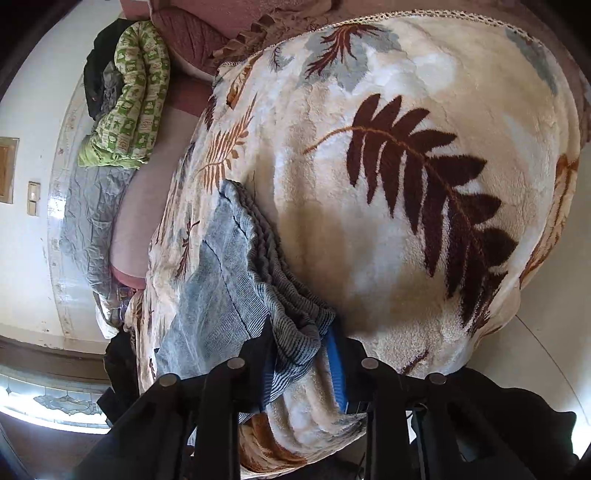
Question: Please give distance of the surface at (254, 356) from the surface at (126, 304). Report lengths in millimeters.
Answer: Approximately 1015 mm.

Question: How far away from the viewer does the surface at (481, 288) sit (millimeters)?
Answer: Approximately 77 mm.

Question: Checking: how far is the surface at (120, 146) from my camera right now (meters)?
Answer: Approximately 0.386 m.

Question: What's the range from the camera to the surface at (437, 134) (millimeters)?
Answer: Approximately 88 mm.

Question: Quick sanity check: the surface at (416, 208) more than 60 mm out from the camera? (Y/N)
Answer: Y.

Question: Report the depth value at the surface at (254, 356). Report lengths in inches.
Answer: Approximately 3.4 in.

